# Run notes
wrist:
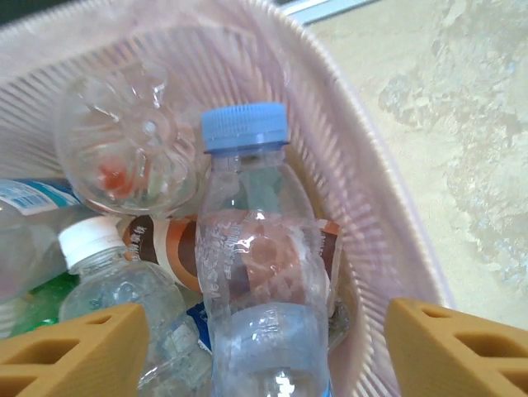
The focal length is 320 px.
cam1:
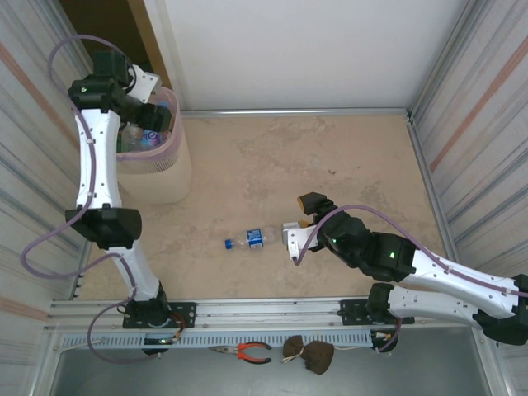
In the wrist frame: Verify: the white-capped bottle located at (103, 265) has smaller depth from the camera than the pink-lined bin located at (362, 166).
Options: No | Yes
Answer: No
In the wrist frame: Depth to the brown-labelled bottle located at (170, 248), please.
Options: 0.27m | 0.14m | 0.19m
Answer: 0.19m
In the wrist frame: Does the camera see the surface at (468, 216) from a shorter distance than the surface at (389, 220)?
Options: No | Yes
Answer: No
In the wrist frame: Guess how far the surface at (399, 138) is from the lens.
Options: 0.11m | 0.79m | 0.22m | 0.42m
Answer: 0.42m
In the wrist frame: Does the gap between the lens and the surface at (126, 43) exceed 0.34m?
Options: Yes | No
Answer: No
